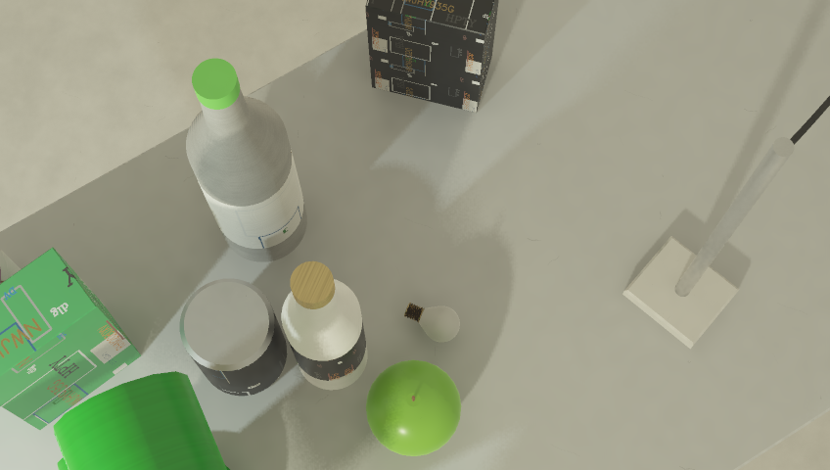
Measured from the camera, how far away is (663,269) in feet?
3.756

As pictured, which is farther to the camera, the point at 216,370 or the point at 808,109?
the point at 808,109

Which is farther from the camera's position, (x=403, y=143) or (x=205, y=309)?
(x=403, y=143)

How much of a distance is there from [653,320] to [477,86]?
252 millimetres

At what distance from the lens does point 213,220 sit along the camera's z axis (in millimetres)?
1175

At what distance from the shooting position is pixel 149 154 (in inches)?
47.02

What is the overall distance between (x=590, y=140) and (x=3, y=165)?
1053 millimetres

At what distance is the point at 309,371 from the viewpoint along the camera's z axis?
107.4 centimetres

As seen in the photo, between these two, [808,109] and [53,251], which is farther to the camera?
[808,109]

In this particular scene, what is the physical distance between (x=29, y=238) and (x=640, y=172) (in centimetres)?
54.1

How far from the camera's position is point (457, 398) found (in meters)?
1.076

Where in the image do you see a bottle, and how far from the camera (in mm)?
(324, 327), 970 mm

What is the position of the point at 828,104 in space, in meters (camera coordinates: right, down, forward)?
(0.288, -0.091, 0.930)

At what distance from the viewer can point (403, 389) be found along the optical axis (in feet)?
3.471

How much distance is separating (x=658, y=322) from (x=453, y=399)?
20.0cm

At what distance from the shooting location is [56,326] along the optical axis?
3.200 ft

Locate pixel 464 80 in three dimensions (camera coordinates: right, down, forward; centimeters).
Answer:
(4.2, -13.2, 114.6)

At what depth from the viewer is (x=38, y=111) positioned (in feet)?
6.429
